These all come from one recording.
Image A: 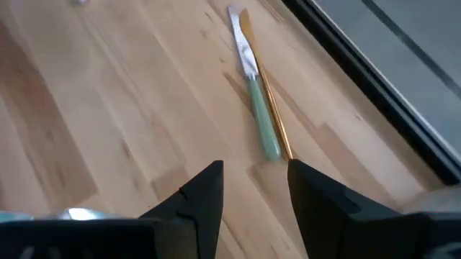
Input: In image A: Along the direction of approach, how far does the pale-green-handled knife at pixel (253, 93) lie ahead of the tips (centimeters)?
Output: 18.3 centimeters
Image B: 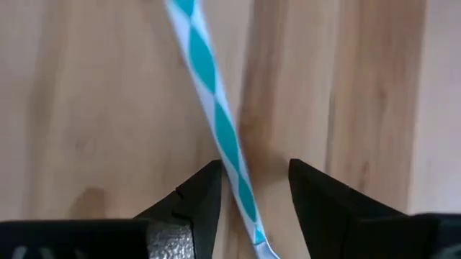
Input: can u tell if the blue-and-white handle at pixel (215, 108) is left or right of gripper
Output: left
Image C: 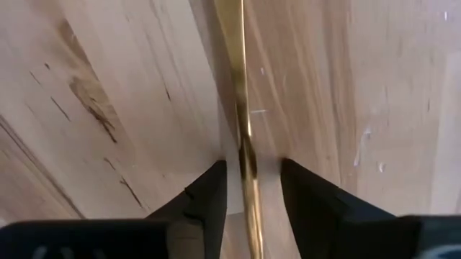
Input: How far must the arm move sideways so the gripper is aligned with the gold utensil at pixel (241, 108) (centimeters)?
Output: left 0.8 centimeters
